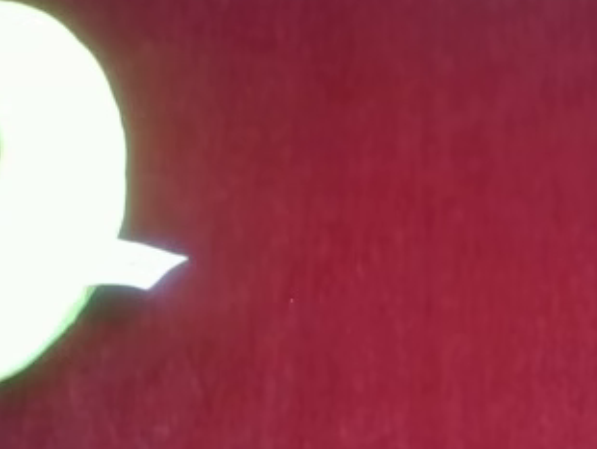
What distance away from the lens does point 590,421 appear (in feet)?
1.304

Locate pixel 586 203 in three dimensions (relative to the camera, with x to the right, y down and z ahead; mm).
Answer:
(112, -9, 456)

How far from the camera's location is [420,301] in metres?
0.434

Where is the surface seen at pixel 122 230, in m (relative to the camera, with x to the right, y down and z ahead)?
(-0.067, 0.003, 0.466)

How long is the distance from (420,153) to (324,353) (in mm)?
102

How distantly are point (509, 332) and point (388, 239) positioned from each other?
0.202 ft

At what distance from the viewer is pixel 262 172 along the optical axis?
1.569ft

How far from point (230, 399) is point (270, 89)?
149 mm

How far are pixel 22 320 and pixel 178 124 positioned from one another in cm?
12.3

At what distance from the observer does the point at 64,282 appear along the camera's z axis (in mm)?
416

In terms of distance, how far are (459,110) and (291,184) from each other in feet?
0.256

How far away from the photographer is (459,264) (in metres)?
0.443

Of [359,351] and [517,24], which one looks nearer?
[359,351]

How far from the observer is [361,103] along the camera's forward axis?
0.498 m

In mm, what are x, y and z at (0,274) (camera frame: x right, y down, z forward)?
(-99, 18, 413)

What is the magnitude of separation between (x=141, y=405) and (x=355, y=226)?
0.351 ft

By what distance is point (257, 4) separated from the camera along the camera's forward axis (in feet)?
1.772

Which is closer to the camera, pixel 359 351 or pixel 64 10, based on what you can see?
pixel 359 351

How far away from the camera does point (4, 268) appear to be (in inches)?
16.30

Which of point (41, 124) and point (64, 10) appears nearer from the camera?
point (41, 124)

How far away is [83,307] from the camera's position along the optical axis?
1.455 feet
